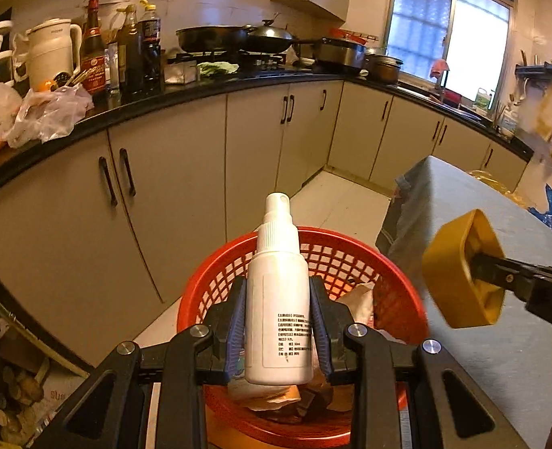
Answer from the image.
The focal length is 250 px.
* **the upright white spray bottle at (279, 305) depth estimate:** 9.8 cm
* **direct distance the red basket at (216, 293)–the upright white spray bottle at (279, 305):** 14.4 cm
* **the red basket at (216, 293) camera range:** 22.5 cm
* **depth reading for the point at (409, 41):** 149.2 cm
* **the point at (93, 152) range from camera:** 40.0 cm
